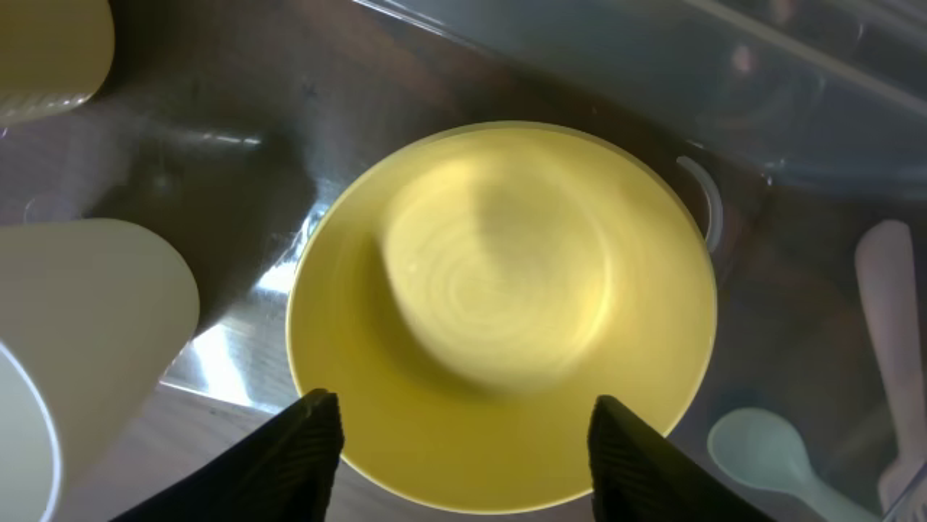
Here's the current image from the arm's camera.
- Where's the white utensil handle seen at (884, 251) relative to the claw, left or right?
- Right, as far as I can tell.
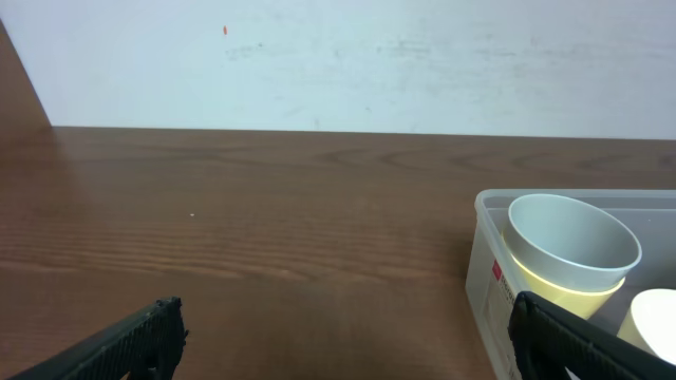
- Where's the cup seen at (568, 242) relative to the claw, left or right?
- Right, as far as I can tell.
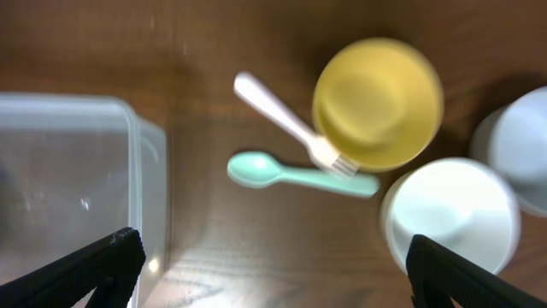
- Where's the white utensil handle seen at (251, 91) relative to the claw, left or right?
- Left, as far as I can tell.
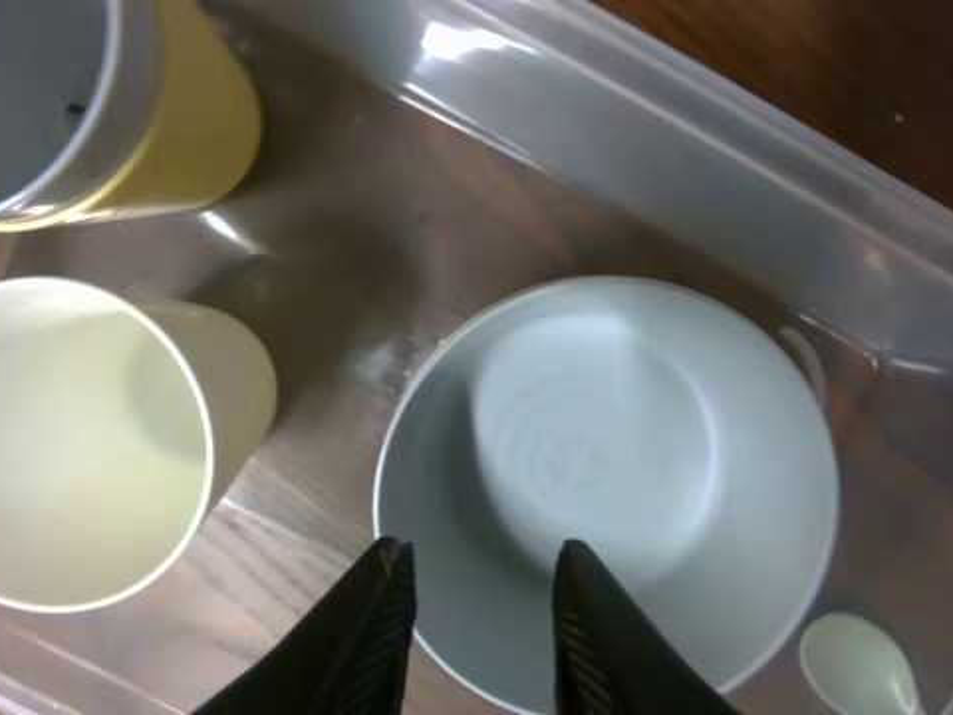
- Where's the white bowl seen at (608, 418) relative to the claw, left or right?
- Right, as far as I can tell.
